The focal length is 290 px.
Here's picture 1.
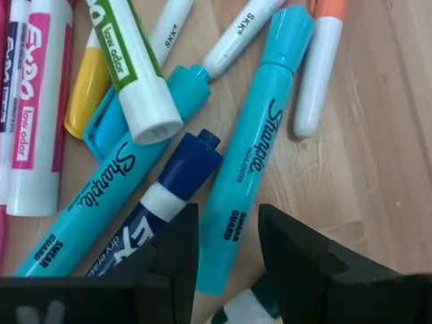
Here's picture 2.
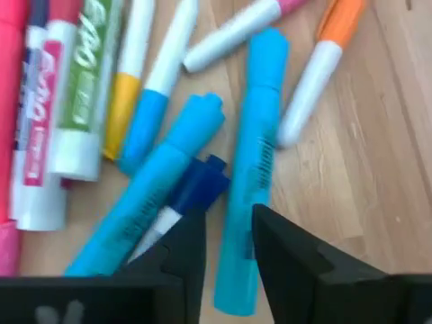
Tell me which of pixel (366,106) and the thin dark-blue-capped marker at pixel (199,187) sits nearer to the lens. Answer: It looks like the thin dark-blue-capped marker at pixel (199,187) is nearer.
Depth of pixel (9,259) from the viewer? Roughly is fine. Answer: The depth is 5 inches.
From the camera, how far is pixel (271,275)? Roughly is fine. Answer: Looks like 3 inches.
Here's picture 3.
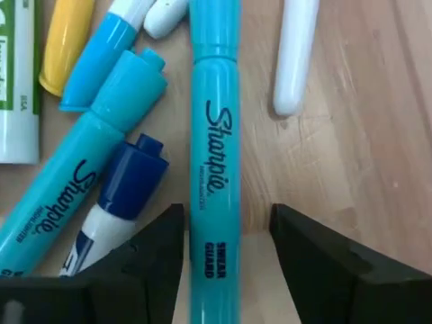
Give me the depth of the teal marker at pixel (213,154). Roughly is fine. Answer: I'd estimate 3 inches.
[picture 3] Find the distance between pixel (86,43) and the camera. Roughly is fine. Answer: Its depth is about 4 inches.
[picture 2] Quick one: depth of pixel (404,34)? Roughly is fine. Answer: That's 6 inches.
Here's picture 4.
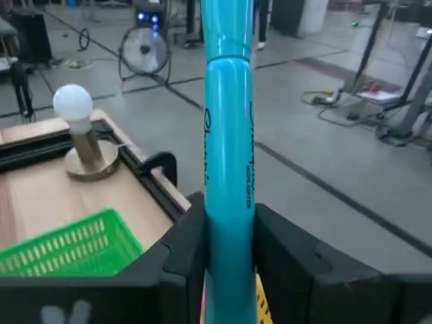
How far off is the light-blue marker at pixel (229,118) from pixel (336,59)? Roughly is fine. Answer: Looks like 193 inches.
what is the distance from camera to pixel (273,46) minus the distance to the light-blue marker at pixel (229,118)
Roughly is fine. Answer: Pixel (273,46) is farther by 191 inches.
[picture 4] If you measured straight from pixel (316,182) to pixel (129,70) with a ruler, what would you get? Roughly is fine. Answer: Roughly 105 inches in a straight line.
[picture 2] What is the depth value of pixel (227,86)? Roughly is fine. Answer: Looks like 6 inches.
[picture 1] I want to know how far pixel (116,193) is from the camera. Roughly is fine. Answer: It's roughly 4 inches from the lens.
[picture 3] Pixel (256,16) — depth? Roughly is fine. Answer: Roughly 4 inches.
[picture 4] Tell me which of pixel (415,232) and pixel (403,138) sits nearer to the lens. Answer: Pixel (415,232) is closer.
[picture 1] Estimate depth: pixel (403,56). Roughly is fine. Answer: Approximately 5 inches.
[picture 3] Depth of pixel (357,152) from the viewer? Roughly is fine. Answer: 4 inches, roughly.
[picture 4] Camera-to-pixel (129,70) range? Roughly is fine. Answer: About 140 inches.
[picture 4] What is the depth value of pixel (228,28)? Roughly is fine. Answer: Pixel (228,28) sits about 4 inches away.
